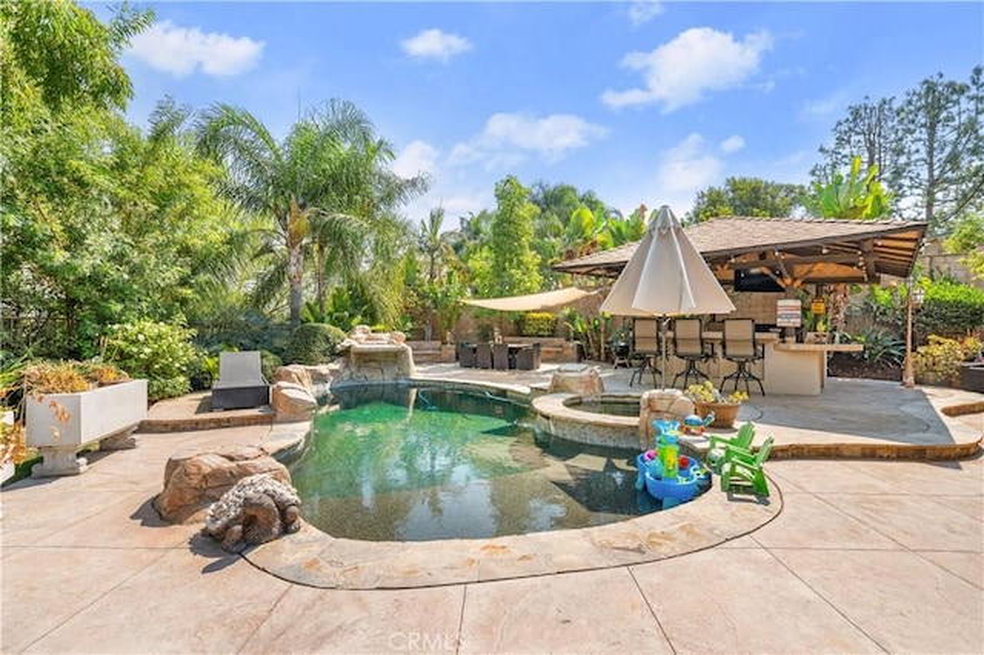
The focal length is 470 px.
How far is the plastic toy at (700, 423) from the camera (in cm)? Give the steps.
Opposite edges: (682, 424), (713, 421)
Real size ≈ 37.7 cm
Size in pixels = √((713 - 682)² + (424 - 421)²) = 31 px
Depth = focal length × real size / size in pixels = 470 × 37.7 / 31 = 571.6 cm
